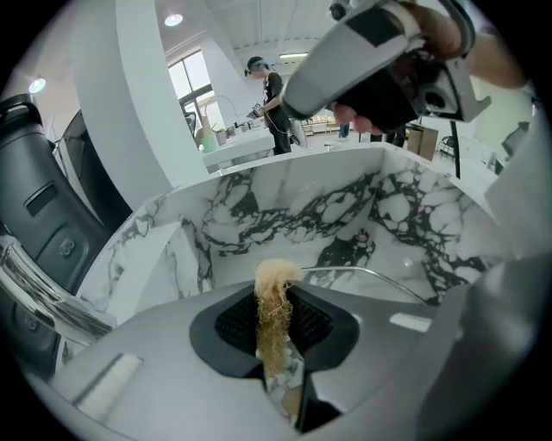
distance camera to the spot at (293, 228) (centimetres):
22.8
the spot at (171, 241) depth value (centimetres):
15.5
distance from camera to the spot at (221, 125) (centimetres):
380.1
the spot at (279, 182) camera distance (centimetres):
17.0
